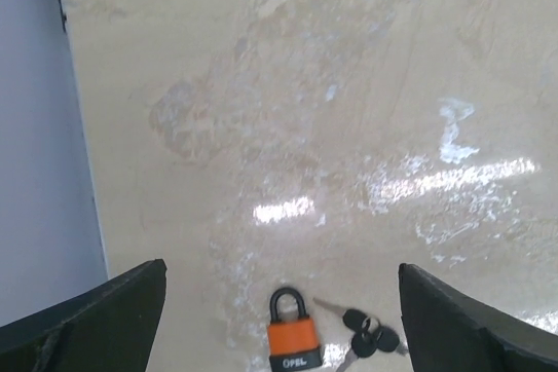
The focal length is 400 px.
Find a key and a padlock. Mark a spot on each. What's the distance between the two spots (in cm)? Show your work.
Key: at (363, 341), depth ≈ 35.4 cm
Padlock: at (294, 345), depth ≈ 34.6 cm
Gap across the image ≈ 6.1 cm
Depth gap = 35.4 − 34.6 = 0.8 cm
Total distance = √(gap across the image² + depth gap²) = √(6.1² + 0.8²) = 6.2 cm
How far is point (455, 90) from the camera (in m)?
0.36
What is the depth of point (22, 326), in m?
0.09
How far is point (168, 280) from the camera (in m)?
0.38
